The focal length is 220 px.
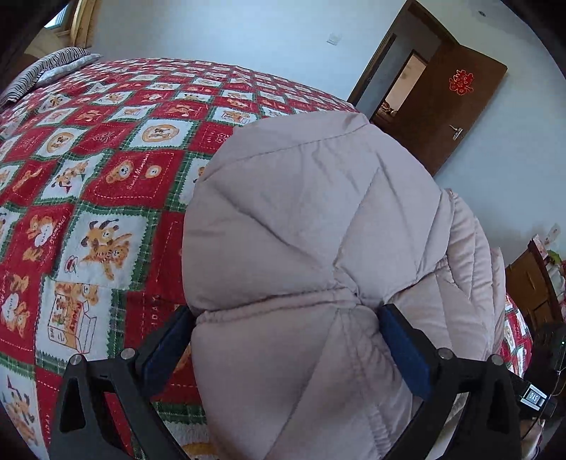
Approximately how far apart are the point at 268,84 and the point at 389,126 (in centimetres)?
232.5

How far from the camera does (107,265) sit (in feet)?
0.401

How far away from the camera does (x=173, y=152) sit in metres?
0.220

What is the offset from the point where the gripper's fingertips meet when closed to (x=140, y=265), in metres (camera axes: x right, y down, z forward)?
(-0.106, -0.019, 0.004)

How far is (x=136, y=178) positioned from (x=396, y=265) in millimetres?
241

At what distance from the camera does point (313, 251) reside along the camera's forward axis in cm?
10.4

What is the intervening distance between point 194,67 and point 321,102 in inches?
20.80

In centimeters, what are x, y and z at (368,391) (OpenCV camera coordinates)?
(3.6, 6.4, 7.5)

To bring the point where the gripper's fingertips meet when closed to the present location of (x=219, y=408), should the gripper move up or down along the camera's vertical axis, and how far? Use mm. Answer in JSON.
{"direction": "down", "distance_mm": 39}

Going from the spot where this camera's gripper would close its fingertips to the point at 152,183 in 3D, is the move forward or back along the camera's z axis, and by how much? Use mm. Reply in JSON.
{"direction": "forward", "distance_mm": 53}

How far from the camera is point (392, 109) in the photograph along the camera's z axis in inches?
136.95

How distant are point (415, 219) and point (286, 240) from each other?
8.7 cm

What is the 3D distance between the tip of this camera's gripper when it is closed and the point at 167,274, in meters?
0.087

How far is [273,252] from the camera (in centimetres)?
10.0

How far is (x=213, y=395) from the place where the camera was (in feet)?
0.257

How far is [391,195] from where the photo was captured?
0.394 ft

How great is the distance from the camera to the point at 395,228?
0.385ft

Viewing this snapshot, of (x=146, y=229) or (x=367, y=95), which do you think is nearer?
(x=146, y=229)

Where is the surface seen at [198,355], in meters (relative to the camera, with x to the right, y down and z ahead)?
(-0.041, 0.052, 0.087)

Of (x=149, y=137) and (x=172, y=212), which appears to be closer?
(x=172, y=212)

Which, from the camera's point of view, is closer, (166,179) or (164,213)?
(164,213)

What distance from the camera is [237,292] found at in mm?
97

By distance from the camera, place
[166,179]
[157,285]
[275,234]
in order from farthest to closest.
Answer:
[166,179] > [157,285] > [275,234]

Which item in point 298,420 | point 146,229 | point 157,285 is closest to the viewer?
point 298,420

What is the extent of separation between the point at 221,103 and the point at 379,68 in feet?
13.322

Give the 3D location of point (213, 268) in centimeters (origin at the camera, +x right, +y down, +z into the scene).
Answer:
(-3.4, 1.1, 9.9)

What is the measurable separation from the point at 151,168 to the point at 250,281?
190mm
